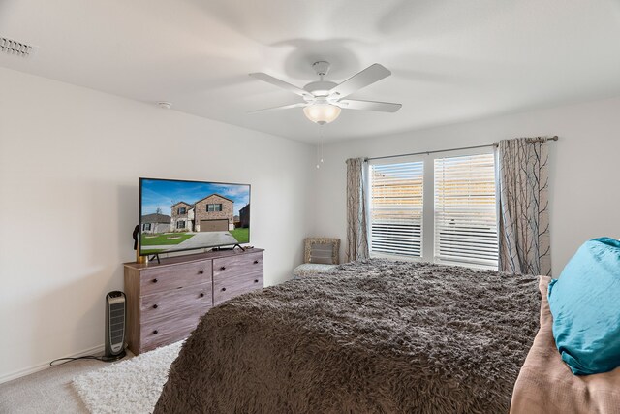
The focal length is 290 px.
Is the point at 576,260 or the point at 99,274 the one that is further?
the point at 99,274

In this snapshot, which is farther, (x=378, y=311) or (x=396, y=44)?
(x=396, y=44)

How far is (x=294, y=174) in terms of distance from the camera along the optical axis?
16.5 ft

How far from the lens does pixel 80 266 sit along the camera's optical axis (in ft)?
9.04

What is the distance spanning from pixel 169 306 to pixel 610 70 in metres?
4.46

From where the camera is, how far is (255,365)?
4.40 feet

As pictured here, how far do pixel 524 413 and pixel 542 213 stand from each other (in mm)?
3374

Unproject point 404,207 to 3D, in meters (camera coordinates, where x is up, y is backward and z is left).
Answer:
(-0.01, -4.50, -1.45)

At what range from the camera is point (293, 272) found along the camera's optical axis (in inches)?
194

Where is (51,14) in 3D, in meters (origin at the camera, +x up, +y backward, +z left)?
(1.13, -1.71, 1.51)

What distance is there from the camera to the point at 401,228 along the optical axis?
4.53 m

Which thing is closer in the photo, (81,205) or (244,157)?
(81,205)

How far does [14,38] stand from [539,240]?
16.6 ft

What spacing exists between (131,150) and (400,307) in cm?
304

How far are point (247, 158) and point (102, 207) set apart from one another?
6.29ft

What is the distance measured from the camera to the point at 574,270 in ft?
4.73

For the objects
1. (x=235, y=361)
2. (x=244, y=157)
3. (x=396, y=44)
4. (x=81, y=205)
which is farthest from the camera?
(x=244, y=157)

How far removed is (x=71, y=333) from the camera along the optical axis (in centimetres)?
269

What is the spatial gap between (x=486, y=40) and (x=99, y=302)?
3940mm

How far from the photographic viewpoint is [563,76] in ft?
8.18

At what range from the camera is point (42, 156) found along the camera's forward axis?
2545 millimetres

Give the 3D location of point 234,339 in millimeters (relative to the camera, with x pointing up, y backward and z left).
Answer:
(-661, -1456, 374)

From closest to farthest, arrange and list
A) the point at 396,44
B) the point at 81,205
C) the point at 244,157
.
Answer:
the point at 396,44 → the point at 81,205 → the point at 244,157
